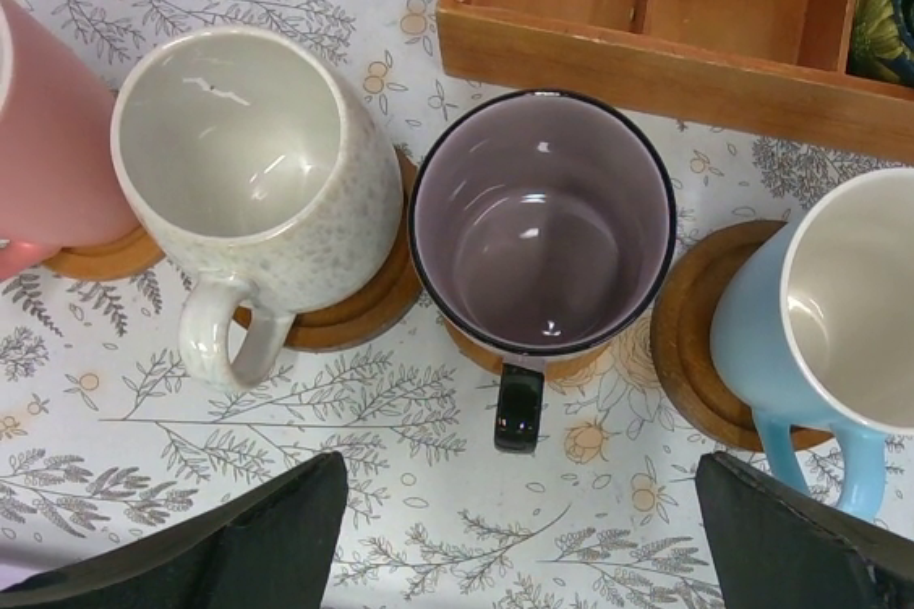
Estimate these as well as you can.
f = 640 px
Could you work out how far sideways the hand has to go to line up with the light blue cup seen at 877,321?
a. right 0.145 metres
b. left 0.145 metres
a
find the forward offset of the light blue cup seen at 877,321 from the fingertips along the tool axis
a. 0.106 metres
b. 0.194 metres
a
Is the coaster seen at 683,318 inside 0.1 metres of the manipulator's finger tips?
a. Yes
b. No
b
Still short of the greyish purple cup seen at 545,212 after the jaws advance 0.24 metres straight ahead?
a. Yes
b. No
b
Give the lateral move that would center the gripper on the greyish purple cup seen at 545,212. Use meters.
right 0.010 metres
